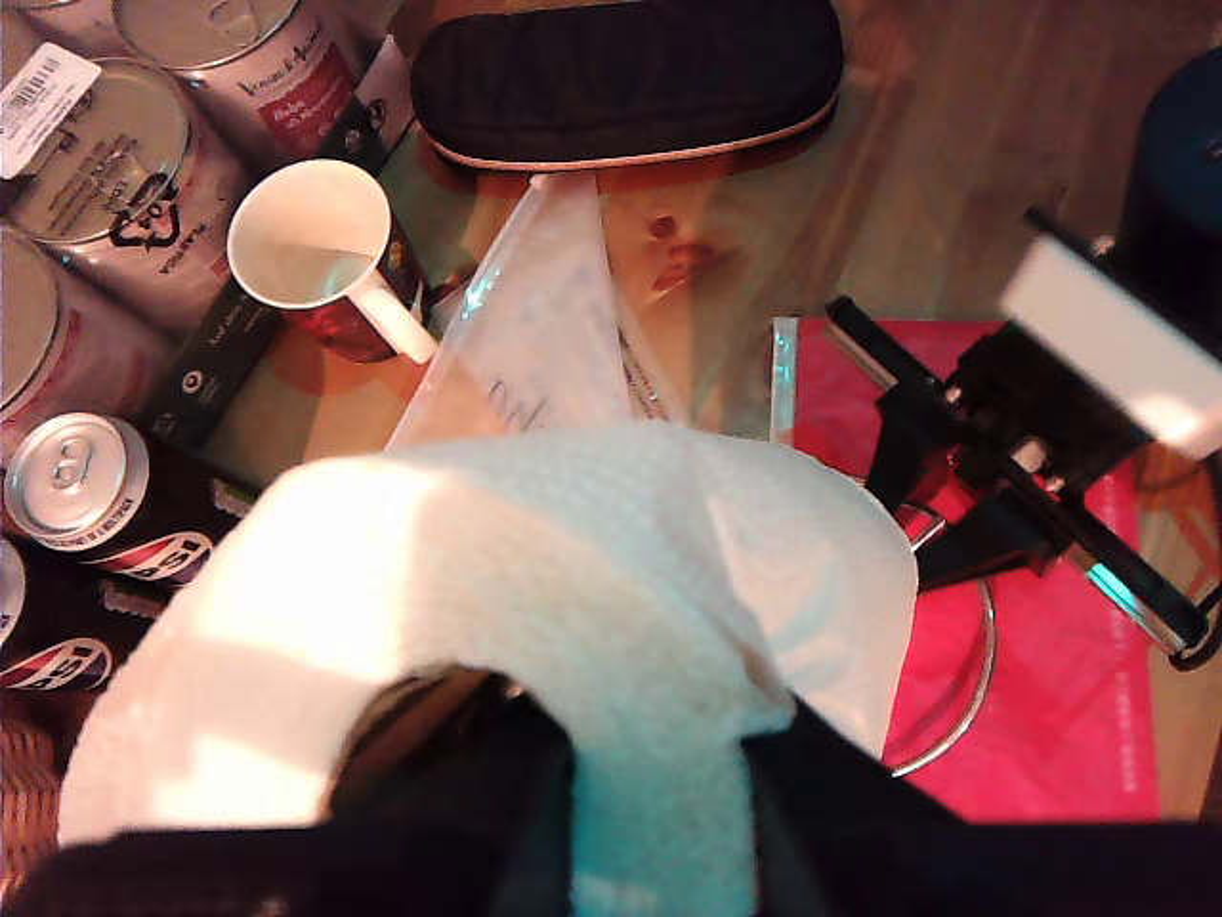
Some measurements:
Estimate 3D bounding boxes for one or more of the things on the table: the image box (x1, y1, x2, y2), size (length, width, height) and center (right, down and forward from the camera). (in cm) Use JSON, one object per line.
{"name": "white mug", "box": [227, 159, 437, 363], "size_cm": [9.9, 8.7, 8.0], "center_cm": [-14.0, -9.0, 46.4]}

